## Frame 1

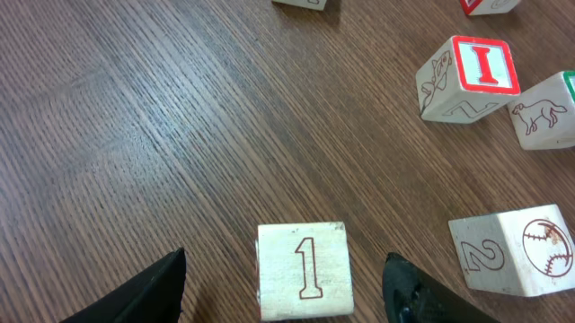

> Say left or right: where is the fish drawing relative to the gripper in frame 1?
right
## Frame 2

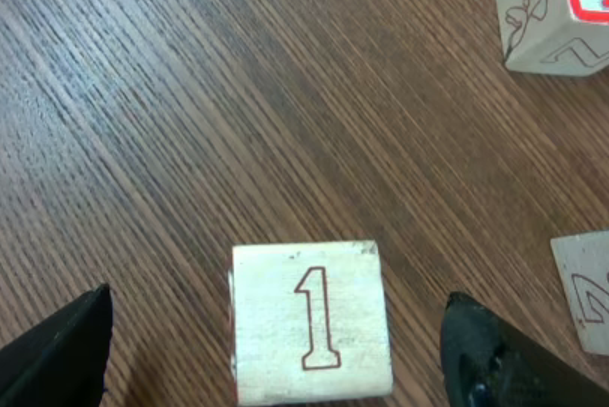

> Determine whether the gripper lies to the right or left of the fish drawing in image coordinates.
left
